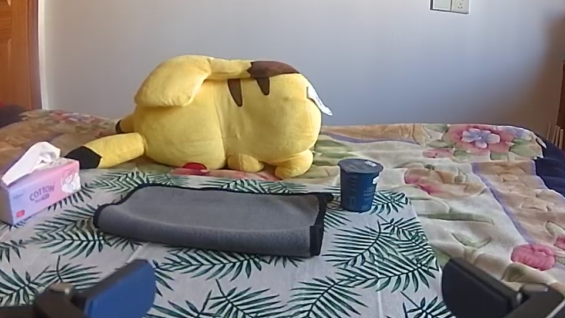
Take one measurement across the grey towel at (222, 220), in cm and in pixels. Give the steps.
True size ≈ 30.3 cm
Endpoints: (94, 214), (323, 225)
Size in the image = √((323 − 94)² + (225 − 214)²) = 229 px
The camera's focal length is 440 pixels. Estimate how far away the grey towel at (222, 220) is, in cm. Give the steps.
Distance = focal length × true size ÷ size in the image = 440 × 30.3 ÷ 229 = 58.2 cm
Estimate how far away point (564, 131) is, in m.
1.702
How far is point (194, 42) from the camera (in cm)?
183.1
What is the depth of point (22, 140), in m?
0.852
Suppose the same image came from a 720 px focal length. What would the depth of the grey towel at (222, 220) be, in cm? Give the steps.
Distance = focal length × true size ÷ size in the image = 720 × 30.3 ÷ 229 = 95.3 cm
